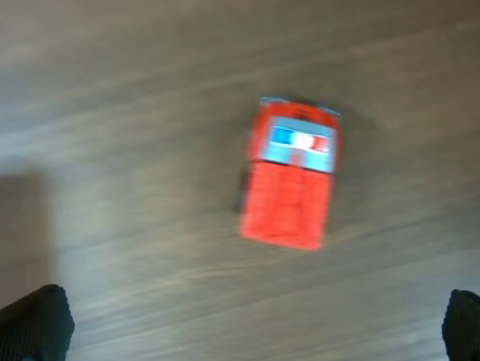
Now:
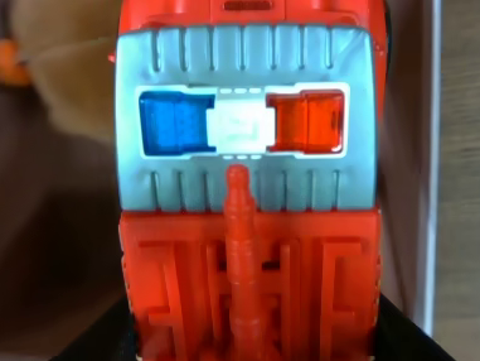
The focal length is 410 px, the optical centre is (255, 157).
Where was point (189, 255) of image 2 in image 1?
moved
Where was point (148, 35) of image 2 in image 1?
moved
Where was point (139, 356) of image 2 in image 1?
on the gripper
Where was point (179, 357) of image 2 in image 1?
moved
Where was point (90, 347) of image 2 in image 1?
on the gripper
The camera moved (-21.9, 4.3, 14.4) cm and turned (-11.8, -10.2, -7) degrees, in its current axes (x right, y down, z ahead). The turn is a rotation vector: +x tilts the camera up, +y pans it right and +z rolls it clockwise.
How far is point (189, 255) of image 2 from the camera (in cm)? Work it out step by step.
Same point in image 1: it moved, so can't triangulate
Depth by eye ≈ 6.9 cm
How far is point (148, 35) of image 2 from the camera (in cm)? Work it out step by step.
Same point in image 1: it moved, so can't triangulate
Depth by eye ≈ 6.4 cm
